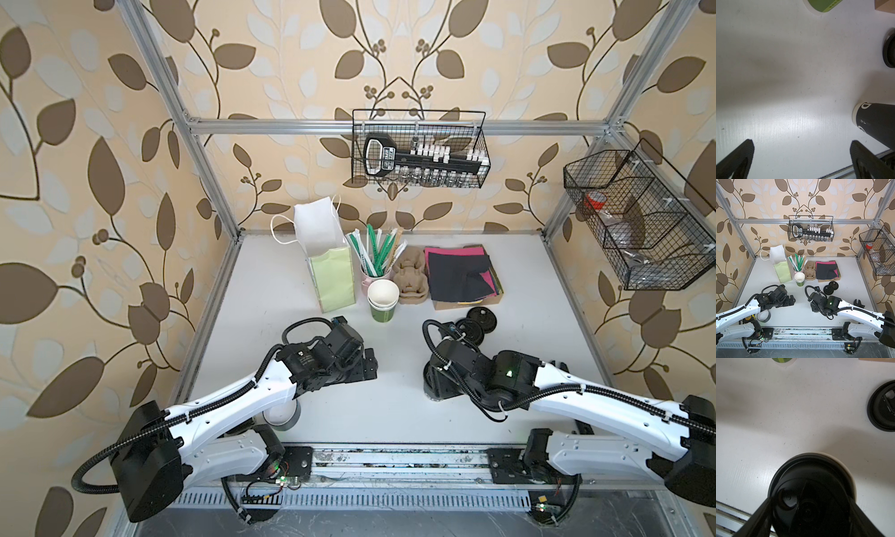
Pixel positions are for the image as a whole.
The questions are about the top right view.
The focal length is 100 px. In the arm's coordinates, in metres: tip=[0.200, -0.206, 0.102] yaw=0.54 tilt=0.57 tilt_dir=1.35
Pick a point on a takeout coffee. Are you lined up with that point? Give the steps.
Takeout coffee: at (879, 124)
Spot straight below the gripper: (780, 116)
Gap right in the image ≈ 0.164 m
Gap up in the image ≈ -0.013 m
Image right, in the arm's axes = (cos(yaw), sin(yaw)) = (cos(0.54), sin(0.54)) = (0.858, 0.514)
Image up, in the arm's axes = (-sin(yaw), cos(yaw)) = (-0.514, 0.858)
Move = gap right × image right + gap up × image up = 0.164 × (0.858, 0.514) + (-0.013) × (-0.514, 0.858) = (0.147, 0.073) m
New position = tip + move = (0.200, -0.206) + (0.147, 0.073) = (0.347, -0.133) m
Distance to move = √(0.147² + 0.073²) = 0.164 m
Lined up (within 0.02 m)? 0.164 ≥ 0.02, so no
